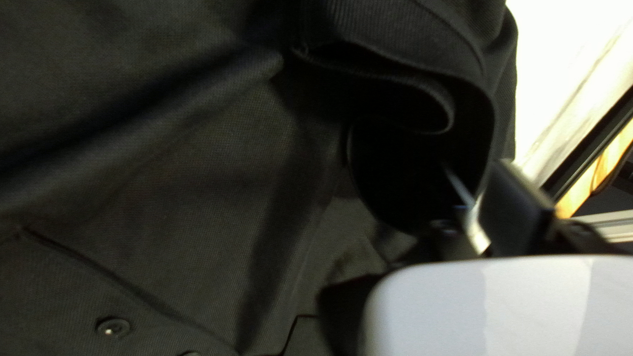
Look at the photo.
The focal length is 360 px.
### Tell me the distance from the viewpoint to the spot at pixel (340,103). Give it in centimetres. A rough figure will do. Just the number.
15

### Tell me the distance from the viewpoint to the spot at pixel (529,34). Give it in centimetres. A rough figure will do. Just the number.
21

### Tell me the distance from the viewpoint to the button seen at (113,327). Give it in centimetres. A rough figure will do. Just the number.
14

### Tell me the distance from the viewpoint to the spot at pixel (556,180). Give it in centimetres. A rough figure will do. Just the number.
33

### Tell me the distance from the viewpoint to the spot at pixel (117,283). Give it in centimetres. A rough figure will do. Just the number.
14

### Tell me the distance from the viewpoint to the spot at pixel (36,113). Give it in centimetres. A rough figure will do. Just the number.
10

